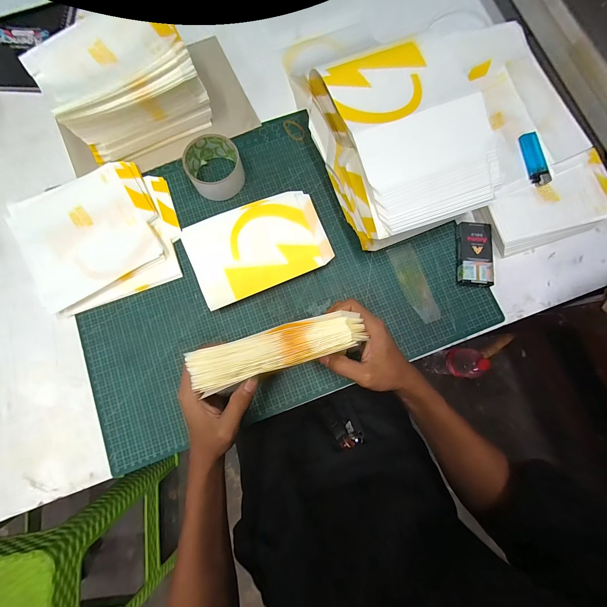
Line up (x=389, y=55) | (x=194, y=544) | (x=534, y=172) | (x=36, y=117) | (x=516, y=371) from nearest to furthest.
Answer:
(x=194, y=544) < (x=389, y=55) < (x=534, y=172) < (x=36, y=117) < (x=516, y=371)

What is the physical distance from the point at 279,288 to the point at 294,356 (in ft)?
0.49

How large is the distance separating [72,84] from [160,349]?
382 mm

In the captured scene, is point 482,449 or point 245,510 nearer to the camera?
point 482,449

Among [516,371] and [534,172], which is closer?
[534,172]

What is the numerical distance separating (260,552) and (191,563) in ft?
0.49

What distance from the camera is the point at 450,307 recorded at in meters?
0.42

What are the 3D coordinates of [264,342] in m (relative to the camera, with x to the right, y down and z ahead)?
(-0.041, 0.041, 0.295)

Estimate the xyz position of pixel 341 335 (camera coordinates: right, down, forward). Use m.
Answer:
(0.041, 0.034, 0.299)

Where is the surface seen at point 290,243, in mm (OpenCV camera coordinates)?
(-19, -86, 402)

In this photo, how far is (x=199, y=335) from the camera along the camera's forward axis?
409mm

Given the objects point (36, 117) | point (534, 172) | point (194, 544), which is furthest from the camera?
point (36, 117)

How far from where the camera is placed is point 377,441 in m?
0.47

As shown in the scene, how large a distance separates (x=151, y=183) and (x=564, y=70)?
2.309 feet

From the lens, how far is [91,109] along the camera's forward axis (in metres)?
0.37

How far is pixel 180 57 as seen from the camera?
0.38 meters

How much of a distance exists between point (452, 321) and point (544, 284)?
0.16m

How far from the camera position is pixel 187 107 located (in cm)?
43.2

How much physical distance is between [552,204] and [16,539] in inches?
46.98

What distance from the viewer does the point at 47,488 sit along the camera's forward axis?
0.37m

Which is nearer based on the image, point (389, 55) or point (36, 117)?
point (389, 55)

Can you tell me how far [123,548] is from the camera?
971mm

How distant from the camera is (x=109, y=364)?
0.40 metres
